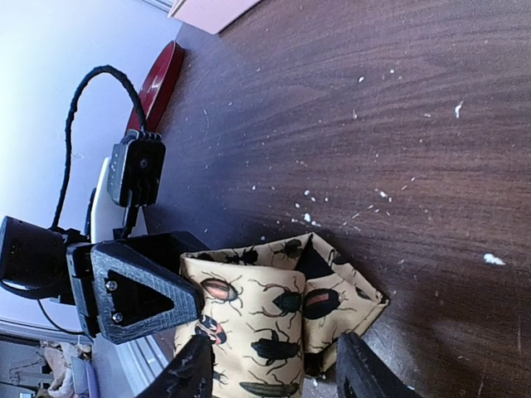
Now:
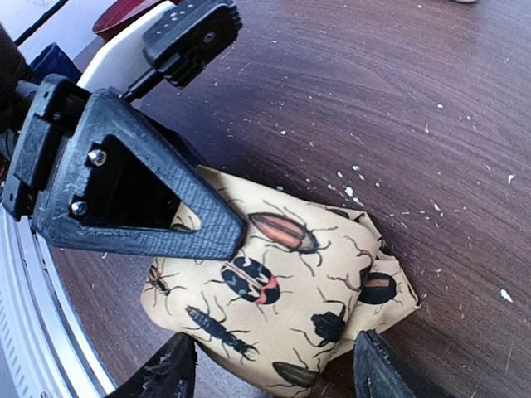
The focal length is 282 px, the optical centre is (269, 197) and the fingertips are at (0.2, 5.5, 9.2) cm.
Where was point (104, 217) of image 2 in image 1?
[139, 315]
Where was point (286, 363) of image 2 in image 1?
[248, 382]
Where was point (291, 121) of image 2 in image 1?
[256, 174]
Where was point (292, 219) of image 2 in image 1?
[218, 279]
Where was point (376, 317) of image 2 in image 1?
[324, 329]
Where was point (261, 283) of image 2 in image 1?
[213, 331]
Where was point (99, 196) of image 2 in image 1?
[128, 304]
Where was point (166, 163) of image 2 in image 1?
[143, 274]
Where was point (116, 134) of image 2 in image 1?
[112, 268]
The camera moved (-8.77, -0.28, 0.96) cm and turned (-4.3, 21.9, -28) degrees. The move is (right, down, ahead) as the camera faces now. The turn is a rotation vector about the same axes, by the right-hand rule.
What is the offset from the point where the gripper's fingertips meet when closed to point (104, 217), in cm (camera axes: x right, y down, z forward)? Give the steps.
In image 1: (139, 315)
Lens distortion: too large to triangulate
Depth: about 10.3 cm
Right of the camera: about -6.8 cm
Down from the camera: about 0.8 cm
Offset = (right, down, depth) - fingertips = (-6.8, 0.8, 10.3) - (0.2, 5.5, 9.2) = (-7.0, -4.7, 1.1) cm
Between the fingers? no
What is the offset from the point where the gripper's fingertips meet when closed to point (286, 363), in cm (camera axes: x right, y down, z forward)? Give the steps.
In image 1: (248, 382)
Lens distortion: too large to triangulate
Depth: about 8.4 cm
Right of the camera: about 0.6 cm
Down from the camera: about 5.7 cm
Offset = (right, down, depth) - fingertips = (0.6, 5.7, 8.4) - (0.2, 5.5, 9.2) = (0.4, 0.2, -0.8) cm
Between the fingers? yes
